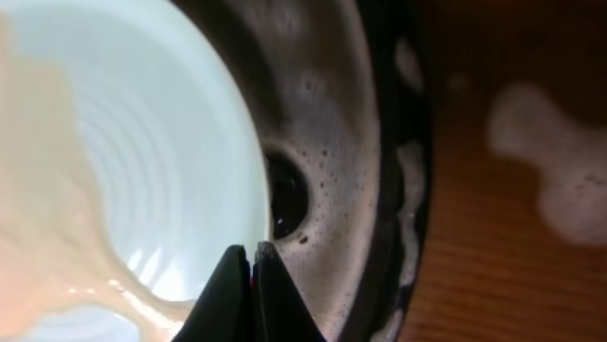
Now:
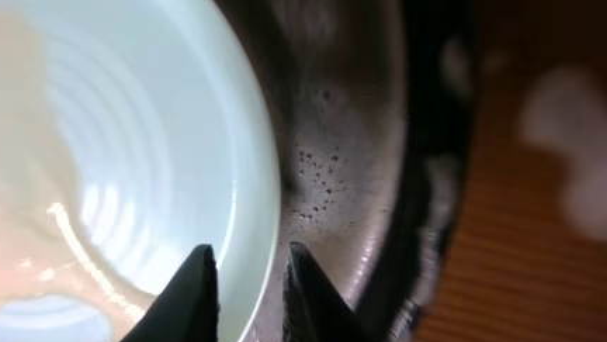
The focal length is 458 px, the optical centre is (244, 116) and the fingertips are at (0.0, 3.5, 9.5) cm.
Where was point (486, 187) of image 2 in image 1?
[462, 196]
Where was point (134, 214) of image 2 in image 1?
[150, 231]
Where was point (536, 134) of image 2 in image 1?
[502, 144]
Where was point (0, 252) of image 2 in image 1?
[42, 267]
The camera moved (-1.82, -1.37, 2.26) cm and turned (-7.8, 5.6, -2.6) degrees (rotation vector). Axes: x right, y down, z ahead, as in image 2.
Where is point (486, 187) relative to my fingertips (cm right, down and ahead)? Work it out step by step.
Same point in image 1: (462, 196)
Lens distortion: small
Corrected for the turn = (462, 196) rotated by (7.8, -5.6, 2.6) degrees = (404, 139)
Shift in x = 404 - 486 = -82 px
Pixels from centre = 404 - 244 = 160 px
Depth = (focal length * move right - pixels from centre * move ahead) / shift = (458 * (-1.82) - 160 * 2.26) / (-82) = (-833.56 - 361.6) / (-82) = -1195.16 / (-82) = 14.6 cm
Right of the camera = (x - centre x) * depth / focal length = (486 - 244) * 14.6 / 458 = 7.7 cm
Down from the camera = (y - centre y) * depth / focal length = (187 - 116) * 14.6 / 458 = 2.3 cm
Offset = (right, down, depth) - fingertips = (7.7, 2.3, 14.6) - (0.0, 3.5, 9.5) = (7.7, -1.2, 5.1) cm
Between the fingers? no
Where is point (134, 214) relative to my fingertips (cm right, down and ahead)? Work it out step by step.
Same point in image 1: (150, 231)
Lens distortion: small
Corrected for the turn = (150, 231) rotated by (7.8, -5.6, 2.6) degrees = (101, 163)
Shift in y = 163 - 214 = -51 px
Pixels from centre = 163 - 116 = 47 px
Depth = (focal length * move down - pixels from centre * move ahead) / shift = (458 * (-1.37) - 47 * 2.26) / (-51) = (-627.46 - 106.22) / (-51) = -733.68 / (-51) = 14.4 cm
Right of the camera = (x - centre x) * depth / focal length = (134 - 244) * 14.4 / 458 = -3.5 cm
Down from the camera = (y - centre y) * depth / focal length = (214 - 116) * 14.4 / 458 = 3.1 cm
Offset = (right, down, depth) - fingertips = (-3.5, 3.1, 14.4) - (0.0, 3.5, 9.5) = (-3.5, -0.4, 4.9) cm
Between the fingers? no
